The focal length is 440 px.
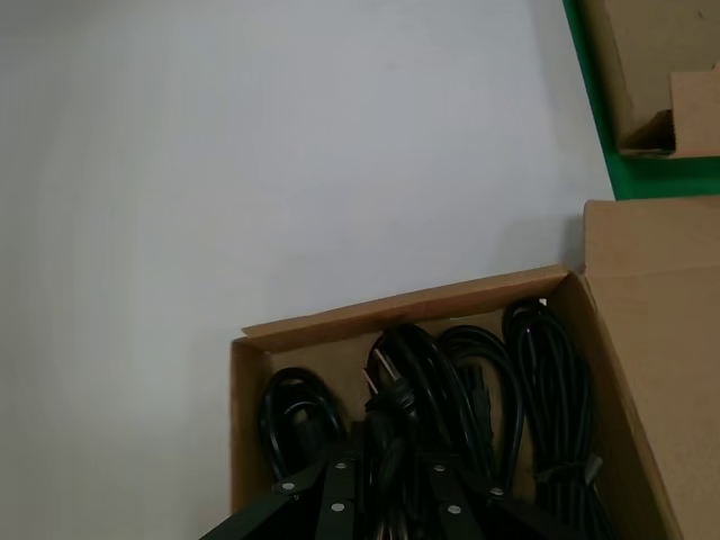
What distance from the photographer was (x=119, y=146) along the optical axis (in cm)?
33.1

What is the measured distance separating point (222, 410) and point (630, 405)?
0.736ft

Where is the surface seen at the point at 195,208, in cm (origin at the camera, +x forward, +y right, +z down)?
(31.2, -11.9, -4.6)

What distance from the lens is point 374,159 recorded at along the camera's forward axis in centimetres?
31.7

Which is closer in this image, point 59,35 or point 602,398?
point 602,398

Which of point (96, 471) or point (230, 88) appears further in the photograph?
point (230, 88)

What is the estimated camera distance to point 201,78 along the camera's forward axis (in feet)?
1.14

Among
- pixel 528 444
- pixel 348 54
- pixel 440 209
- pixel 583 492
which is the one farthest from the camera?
pixel 348 54

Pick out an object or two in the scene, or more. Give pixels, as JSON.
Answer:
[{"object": "black power cords", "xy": [450, 394]}]

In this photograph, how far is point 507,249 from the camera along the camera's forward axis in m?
0.29

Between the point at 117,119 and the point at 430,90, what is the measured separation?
24.2 cm

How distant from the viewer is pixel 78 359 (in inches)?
11.21

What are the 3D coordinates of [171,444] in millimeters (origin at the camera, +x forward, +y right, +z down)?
(267, -116, 105)

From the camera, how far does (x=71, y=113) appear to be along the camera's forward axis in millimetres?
342

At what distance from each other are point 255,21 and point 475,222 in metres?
0.25

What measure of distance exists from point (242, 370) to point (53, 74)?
306mm

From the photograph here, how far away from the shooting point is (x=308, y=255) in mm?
297

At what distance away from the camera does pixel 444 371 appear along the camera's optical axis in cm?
22.7
